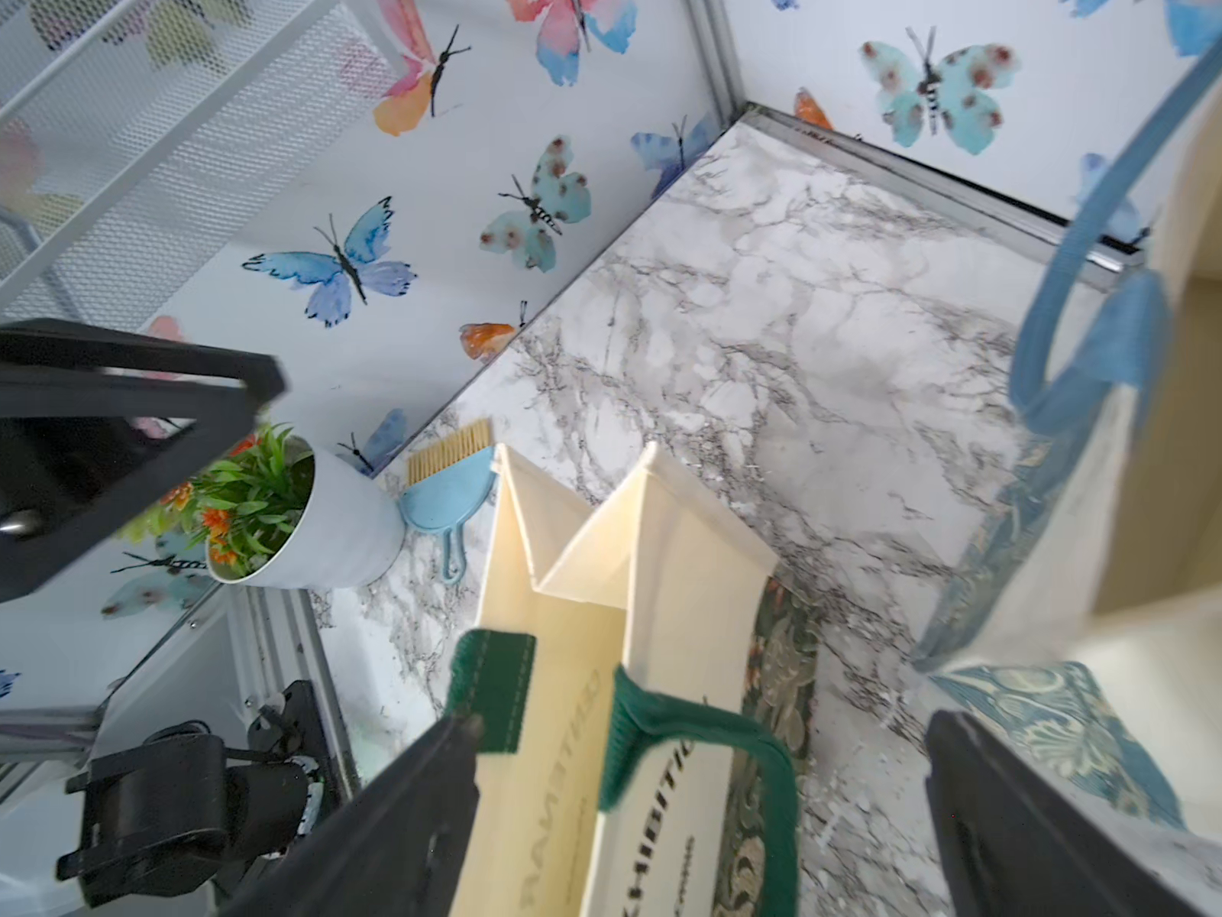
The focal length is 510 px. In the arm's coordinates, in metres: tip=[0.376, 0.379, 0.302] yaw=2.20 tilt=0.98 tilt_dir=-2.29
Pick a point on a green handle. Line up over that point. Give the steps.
Green handle: at (690, 730)
Spot straight below the gripper: (828, 746)
Offset right in the image ≈ -0.026 m
Offset up in the image ≈ 0.004 m
Image right, in the arm's axes = (cos(yaw), sin(yaw)) = (cos(2.20), sin(2.20)) = (-0.589, 0.808)
Image up, in the arm's axes = (-sin(yaw), cos(yaw)) = (-0.808, -0.589)
Move = offset right · image right + offset up · image up = -0.026 · (-0.589, 0.808) + 0.004 · (-0.808, -0.589) = (0.012, -0.023) m
Target = tip + move = (0.376, 0.379) + (0.012, -0.023) = (0.388, 0.356) m
Distance to move = √(0.012² + (-0.023)²) = 0.026 m
Lined up before the move (within 0.02 m)? 0.026 ≥ 0.02, so no
